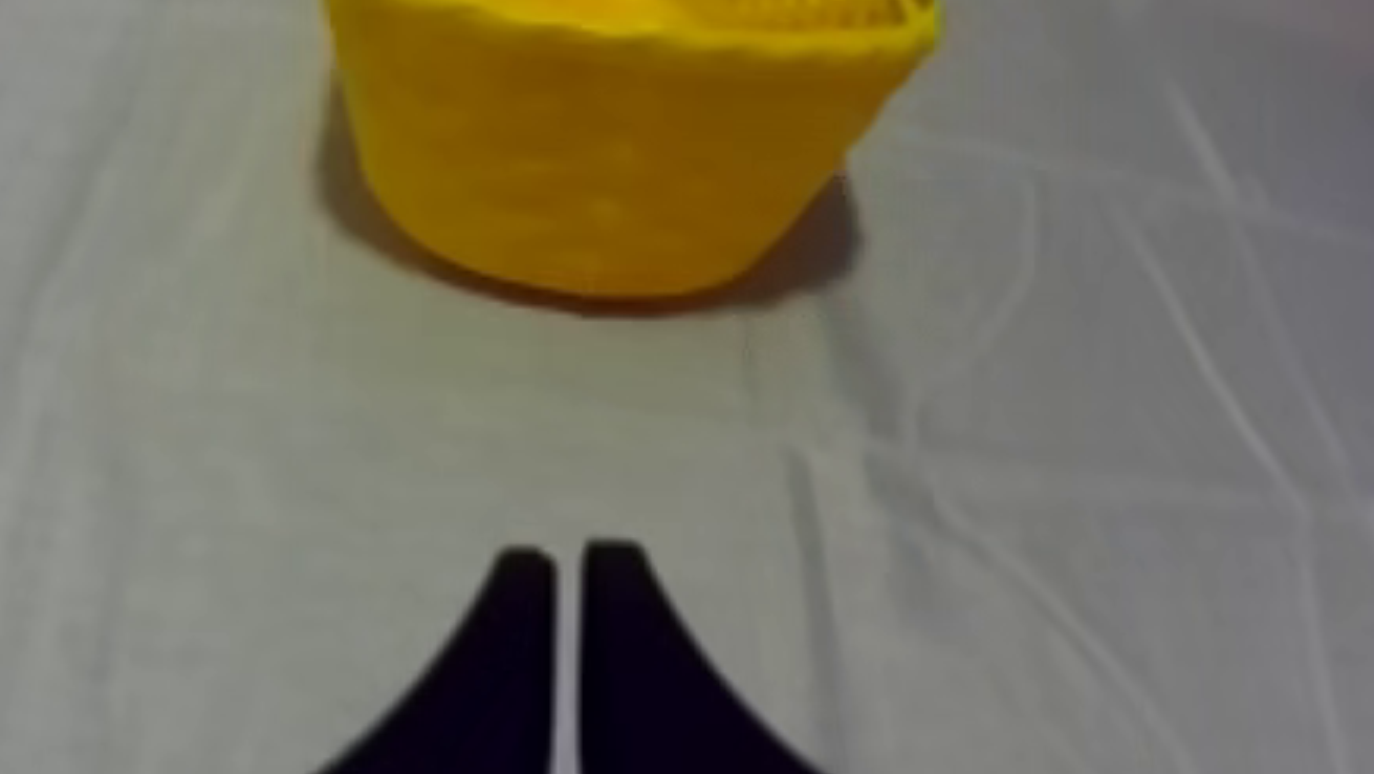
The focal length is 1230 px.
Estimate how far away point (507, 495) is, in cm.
32.2
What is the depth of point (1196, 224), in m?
0.486
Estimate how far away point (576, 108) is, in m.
0.306
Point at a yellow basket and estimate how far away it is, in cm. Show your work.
Pixel: (598, 114)
Endpoints: (334, 31), (935, 31)
Size in the image = 935 - 334 = 601 px
Real size: about 16.3 cm
Depth = focal length * real size / size in the image = 1230 * 16.3 / 601 = 33.4 cm
